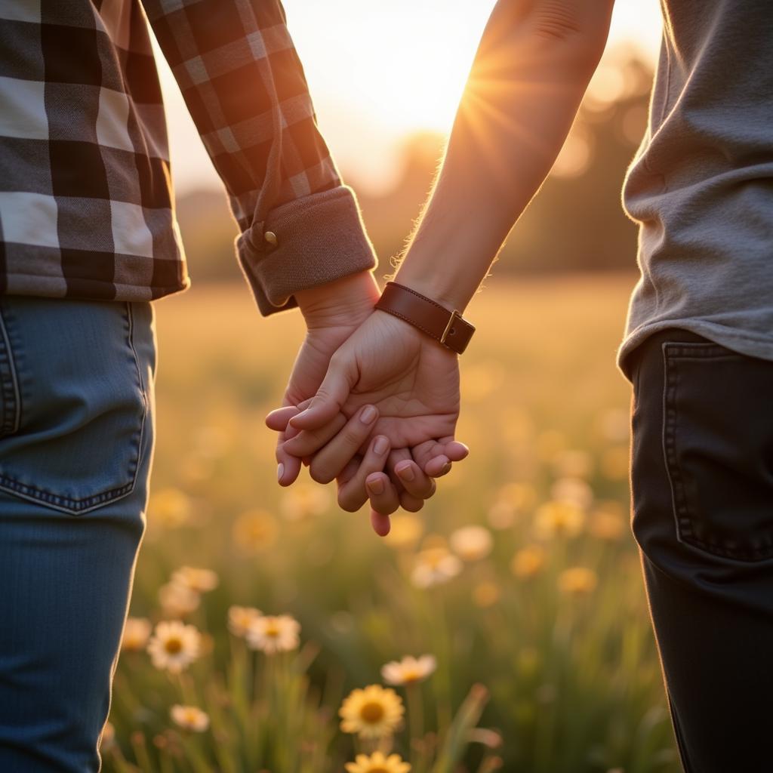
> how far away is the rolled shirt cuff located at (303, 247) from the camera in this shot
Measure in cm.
87.6 cm
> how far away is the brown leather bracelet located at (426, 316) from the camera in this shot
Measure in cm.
90.9 cm
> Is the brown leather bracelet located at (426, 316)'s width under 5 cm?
Yes
